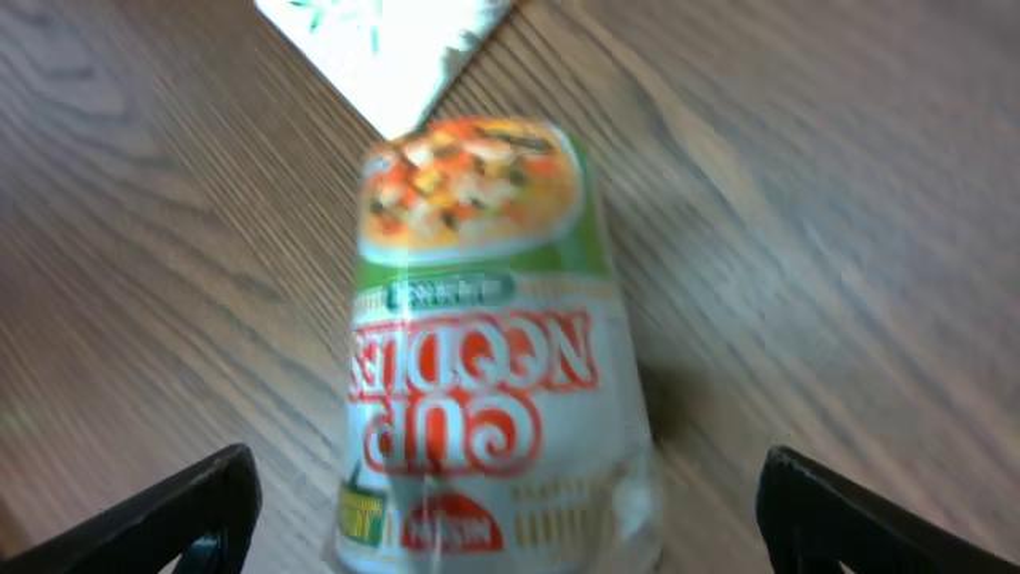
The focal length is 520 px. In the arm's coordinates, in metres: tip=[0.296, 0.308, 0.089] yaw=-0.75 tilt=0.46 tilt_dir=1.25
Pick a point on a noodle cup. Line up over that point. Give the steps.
Noodle cup: pixel (478, 335)
Spot straight below the gripper: (516, 453)
Error right in the image: about -0.009 m
Error up in the image: about 0.024 m
Image right, in the arm's axes = (cos(yaw), sin(yaw)) = (cos(-0.75), sin(-0.75)) = (0.732, -0.682)
Image up, in the arm's axes = (-sin(yaw), cos(yaw)) = (0.682, 0.732)
Move = error right * image right + error up * image up = -0.009 * (0.732, -0.682) + 0.024 * (0.682, 0.732) = (0.010, 0.024) m
New position = tip + move = (0.296, 0.308) + (0.010, 0.024) = (0.306, 0.332) m
Distance to move = sqrt(0.010^2 + 0.024^2) = 0.026 m
Lined up already (within 0.02 m)? 0.026 >= 0.02, so no
